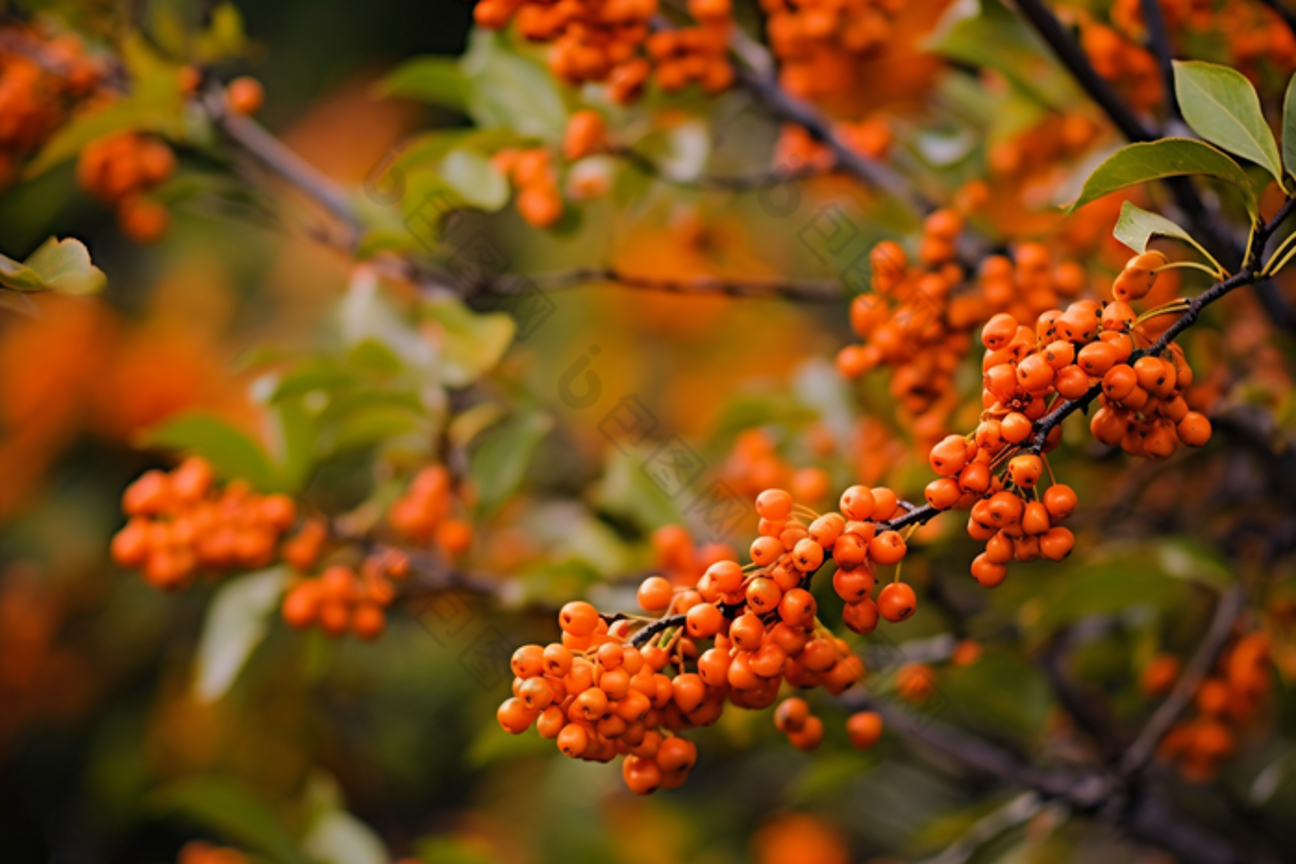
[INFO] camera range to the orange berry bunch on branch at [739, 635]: 0.261m
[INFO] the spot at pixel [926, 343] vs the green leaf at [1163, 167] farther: the spot at pixel [926, 343]
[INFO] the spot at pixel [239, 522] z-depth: 0.402m
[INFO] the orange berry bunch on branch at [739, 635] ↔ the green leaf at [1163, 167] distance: 0.117m
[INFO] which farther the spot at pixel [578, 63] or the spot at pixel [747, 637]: the spot at pixel [578, 63]
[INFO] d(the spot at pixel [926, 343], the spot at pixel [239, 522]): 0.193m
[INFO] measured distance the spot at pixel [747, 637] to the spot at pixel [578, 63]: 0.168m
